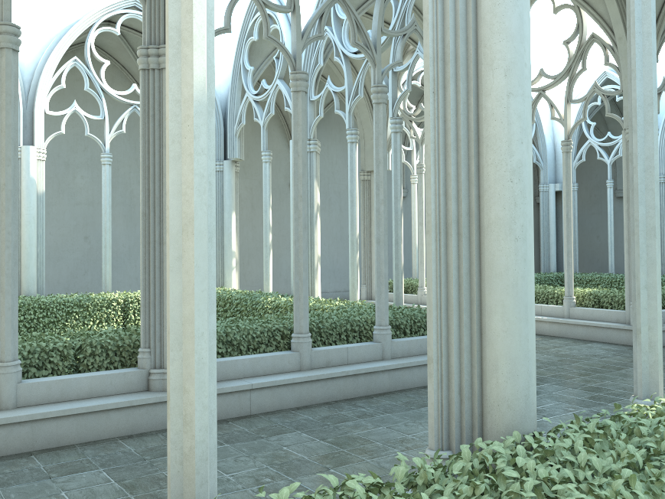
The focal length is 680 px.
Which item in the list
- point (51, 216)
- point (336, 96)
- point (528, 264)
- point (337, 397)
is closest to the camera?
point (528, 264)

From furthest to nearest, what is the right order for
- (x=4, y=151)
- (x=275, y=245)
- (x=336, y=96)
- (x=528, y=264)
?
(x=275, y=245)
(x=336, y=96)
(x=4, y=151)
(x=528, y=264)

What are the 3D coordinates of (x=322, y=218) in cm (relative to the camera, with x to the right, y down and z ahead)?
(-34, -109, 2374)

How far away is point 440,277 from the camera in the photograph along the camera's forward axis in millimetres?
3542

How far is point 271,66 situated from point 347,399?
1470cm

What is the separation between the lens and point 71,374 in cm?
707

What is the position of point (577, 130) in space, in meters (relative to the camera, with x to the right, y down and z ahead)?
(8.62, -4.19, 23.63)

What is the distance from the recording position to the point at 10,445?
6310mm

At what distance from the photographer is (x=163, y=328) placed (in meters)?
7.36

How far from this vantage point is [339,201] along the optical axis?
79.2ft

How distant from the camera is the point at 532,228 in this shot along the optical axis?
11.5 feet

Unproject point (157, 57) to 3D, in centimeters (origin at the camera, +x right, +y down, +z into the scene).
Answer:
(-190, -209, 734)

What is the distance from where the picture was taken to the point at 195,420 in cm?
273

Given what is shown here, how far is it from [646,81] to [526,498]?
3193 mm

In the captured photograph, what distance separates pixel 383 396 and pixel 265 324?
5.71 feet

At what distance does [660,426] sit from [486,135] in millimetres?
1801

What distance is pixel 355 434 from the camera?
6814 mm

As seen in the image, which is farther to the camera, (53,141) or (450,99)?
(53,141)

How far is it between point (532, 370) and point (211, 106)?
2066 mm

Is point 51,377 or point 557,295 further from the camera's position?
point 557,295

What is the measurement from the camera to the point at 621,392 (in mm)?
8568

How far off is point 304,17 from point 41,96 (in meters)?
5.92

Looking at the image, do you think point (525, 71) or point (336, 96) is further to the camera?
point (336, 96)
